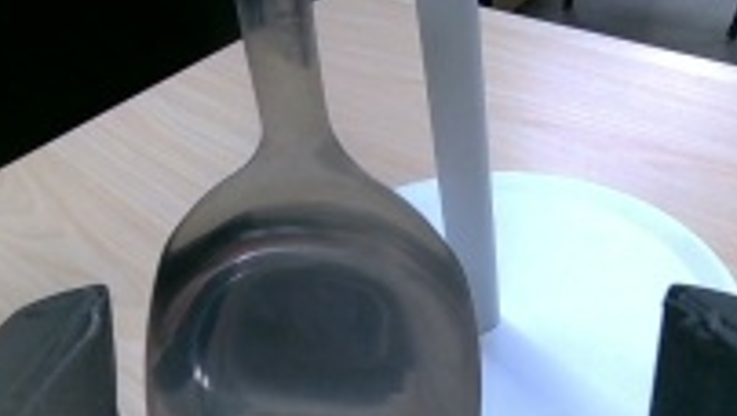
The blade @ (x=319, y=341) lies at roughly 145 millimeters from the camera.
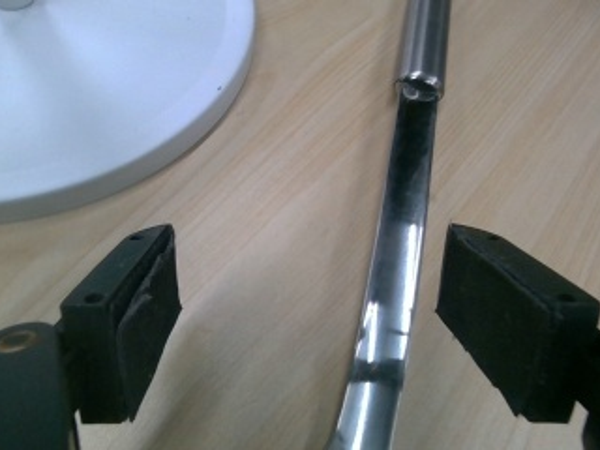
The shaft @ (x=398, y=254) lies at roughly 149 millimeters from the camera.
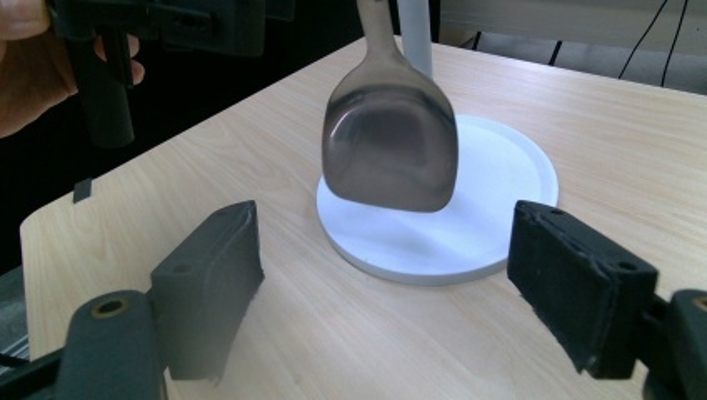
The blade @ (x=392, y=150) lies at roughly 226 millimeters from the camera.
